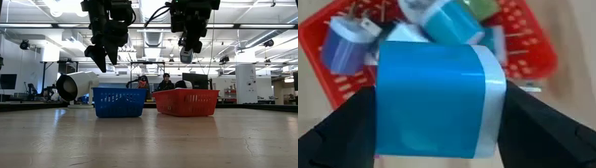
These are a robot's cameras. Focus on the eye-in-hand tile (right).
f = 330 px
[request] How wide does the teal charger at [436, 102] measure? Use a full sentence.
[reply] The span of the teal charger at [436, 102] from edge to edge is 37 millimetres.
[request] Depth of the teal charger at [436, 102] from the viewer? Use a full sentence.
[reply] The distance between the camera and the teal charger at [436, 102] comes out to 97 millimetres.
[request] How far into the scene is the red basket at [533, 49], counting from the camera? Use a full sentence.
[reply] The distance between the camera and the red basket at [533, 49] comes out to 219 millimetres.
